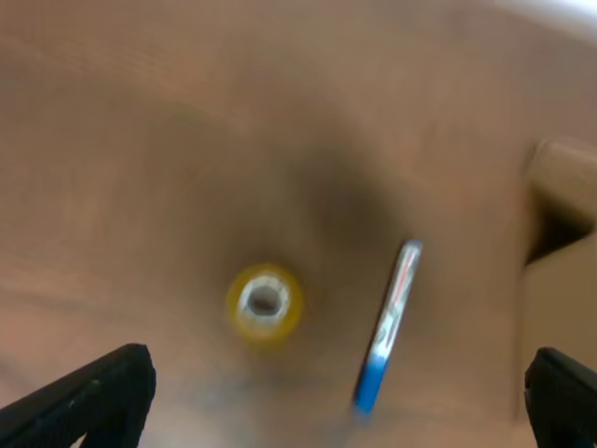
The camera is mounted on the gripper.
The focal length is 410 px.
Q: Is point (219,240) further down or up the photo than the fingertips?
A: Up.
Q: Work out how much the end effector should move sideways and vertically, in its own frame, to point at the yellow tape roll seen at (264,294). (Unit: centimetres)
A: Left by 5.6 centimetres, down by 11.3 centimetres.
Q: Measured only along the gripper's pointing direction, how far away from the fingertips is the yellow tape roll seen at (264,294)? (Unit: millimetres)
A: 186 millimetres.
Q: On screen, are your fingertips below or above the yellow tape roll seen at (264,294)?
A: Below.
